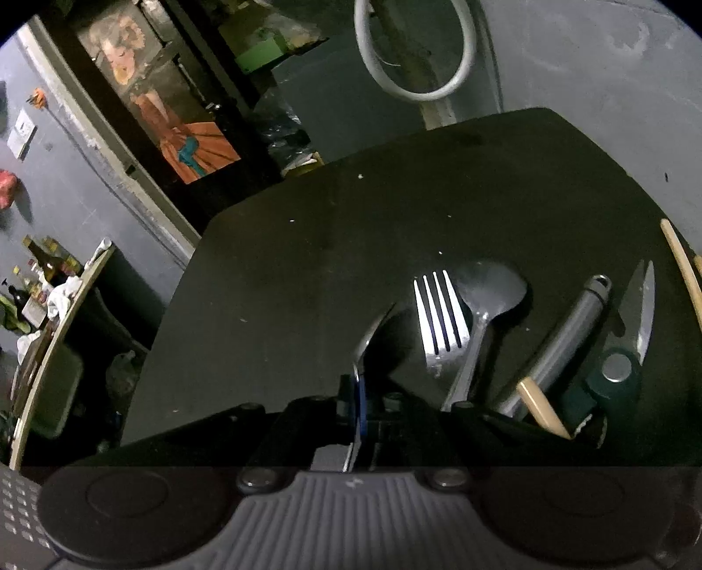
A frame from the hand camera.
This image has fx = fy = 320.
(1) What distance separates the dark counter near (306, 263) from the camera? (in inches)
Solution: 10.5
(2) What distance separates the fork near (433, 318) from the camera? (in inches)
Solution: 7.0
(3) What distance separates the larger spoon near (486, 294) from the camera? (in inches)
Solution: 6.5
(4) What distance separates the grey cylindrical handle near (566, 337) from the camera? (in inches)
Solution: 4.9
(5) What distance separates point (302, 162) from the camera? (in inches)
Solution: 57.3
